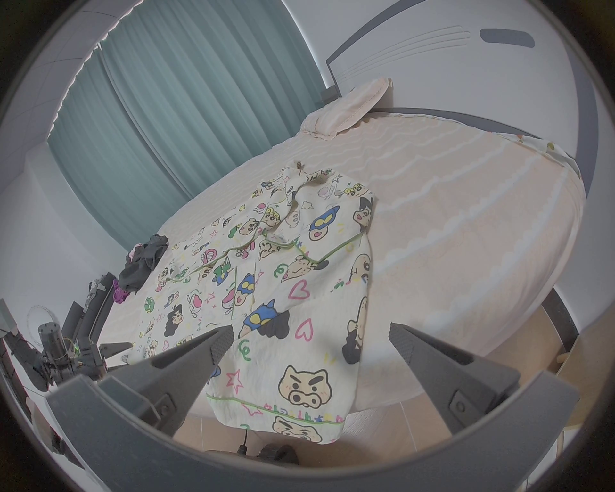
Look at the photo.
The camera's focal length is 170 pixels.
pixel [394, 164] rearward offset from pixel [265, 333]: 133mm
point-to-point distance pixel [338, 288]–pixel [394, 164]: 278mm
pixel [338, 288] camera distance: 155mm
pixel [337, 344]/pixel [224, 312] farther from lens: pixel [224, 312]
depth margin pixel [435, 283] over pixel [448, 329]: 28mm
real distance pixel [265, 333] to pixel [224, 312]: 98mm
pixel [448, 329] distance from pixel [435, 283]: 43mm
